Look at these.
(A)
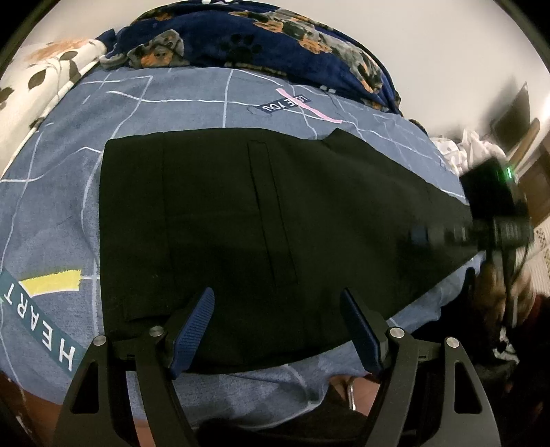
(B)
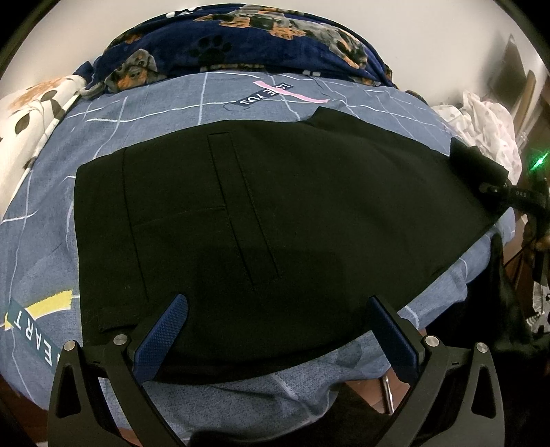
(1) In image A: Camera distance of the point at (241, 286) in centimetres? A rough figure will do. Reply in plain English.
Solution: Relative to the camera, the point at (241, 286) sits at a depth of 12 cm.
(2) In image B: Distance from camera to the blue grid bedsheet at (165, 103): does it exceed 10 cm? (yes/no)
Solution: yes
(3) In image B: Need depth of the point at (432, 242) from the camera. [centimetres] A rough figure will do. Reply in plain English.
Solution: Measured from the camera, the point at (432, 242) is 17 cm away.
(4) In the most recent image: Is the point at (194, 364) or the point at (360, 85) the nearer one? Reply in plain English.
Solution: Between the point at (194, 364) and the point at (360, 85), the lens is nearest to the point at (194, 364).
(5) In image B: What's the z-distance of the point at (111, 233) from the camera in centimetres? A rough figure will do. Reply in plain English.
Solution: The point at (111, 233) sits 10 cm from the camera.
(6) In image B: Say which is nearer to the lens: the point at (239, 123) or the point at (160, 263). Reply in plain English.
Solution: Between the point at (239, 123) and the point at (160, 263), the lens is nearest to the point at (160, 263).
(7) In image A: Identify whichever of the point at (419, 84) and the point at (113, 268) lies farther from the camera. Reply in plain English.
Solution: Of the point at (419, 84) and the point at (113, 268), the one with the larger depth is the point at (419, 84).
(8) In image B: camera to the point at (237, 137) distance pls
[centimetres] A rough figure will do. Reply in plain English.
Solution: The estimated depth of the point at (237, 137) from the camera is 15 cm.
